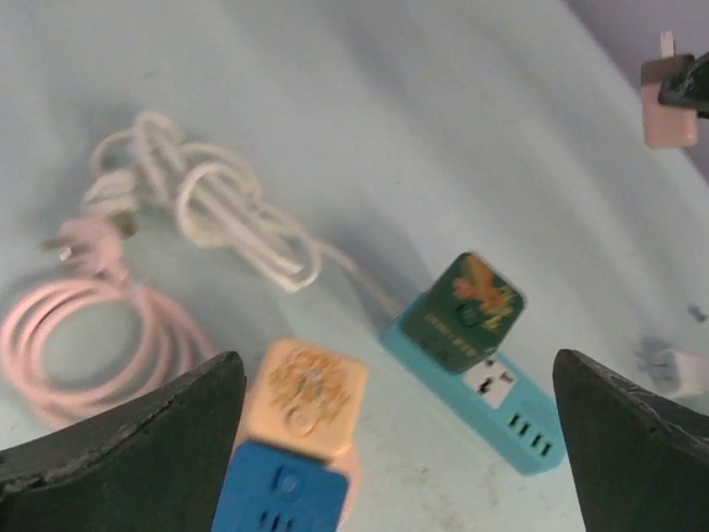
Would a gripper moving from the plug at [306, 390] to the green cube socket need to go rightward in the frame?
yes
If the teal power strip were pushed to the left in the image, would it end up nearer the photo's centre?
yes
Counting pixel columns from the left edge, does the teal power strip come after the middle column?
yes
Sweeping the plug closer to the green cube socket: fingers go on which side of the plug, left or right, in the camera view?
left
